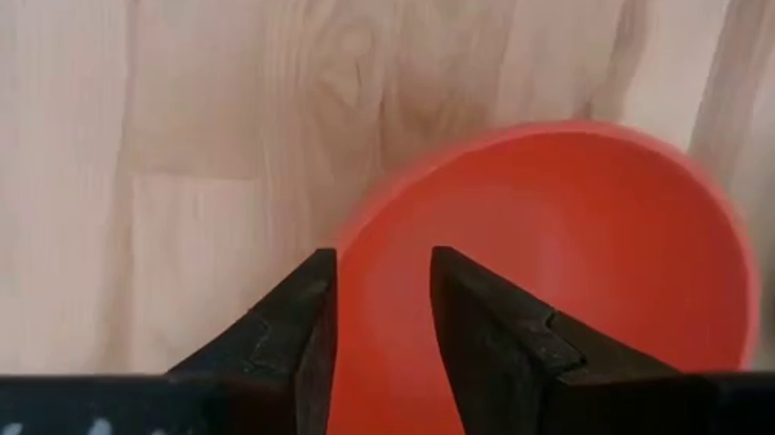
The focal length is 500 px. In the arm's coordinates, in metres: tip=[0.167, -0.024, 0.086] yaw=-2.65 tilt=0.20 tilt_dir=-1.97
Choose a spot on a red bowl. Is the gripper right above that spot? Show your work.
Red bowl: at (571, 274)
Going straight down, the gripper lands at: (333, 183)
Error right in the picture ≈ 0.099 m
Error up in the picture ≈ -0.039 m
Picture right, in the arm's axes = (cos(yaw), sin(yaw)) = (cos(-2.65), sin(-2.65)) = (-0.882, -0.472)
Picture up, in the arm's axes = (-sin(yaw), cos(yaw)) = (0.472, -0.882)
Move = error right × picture right + error up × picture up = 0.099 × (-0.882, -0.472) + (-0.039) × (0.472, -0.882) = (-0.106, -0.012) m
New position = tip + move = (0.167, -0.024) + (-0.106, -0.012) = (0.061, -0.036) m
Distance to move = √((-0.106)² + (-0.012)²) = 0.107 m
Lined up (within 0.02 m)? 0.107 ≥ 0.02, so no
